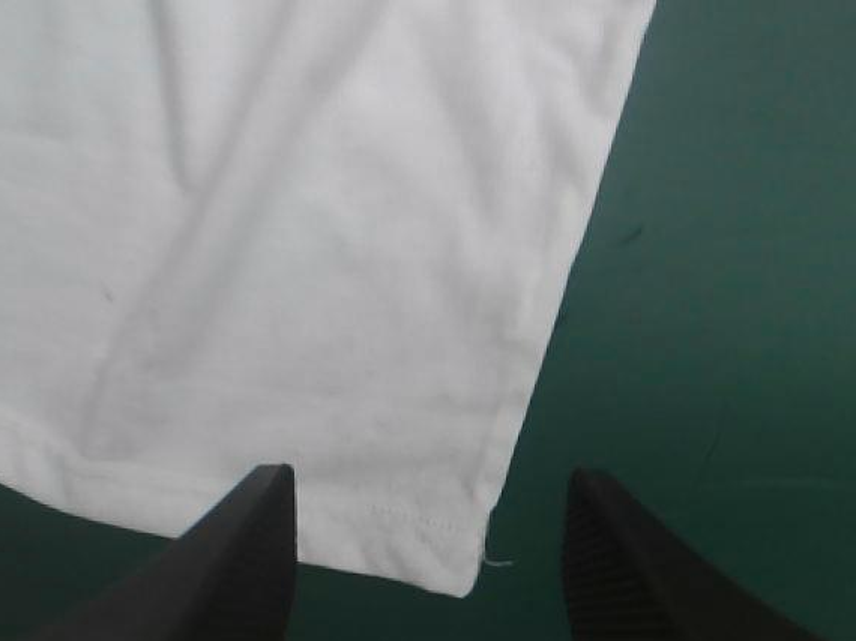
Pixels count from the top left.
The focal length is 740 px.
Q1. How far is the T-shirt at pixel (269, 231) from the end effector fingertips in mm? No need to be exact. Write numbers in words.
A1. One hundred seventeen millimetres

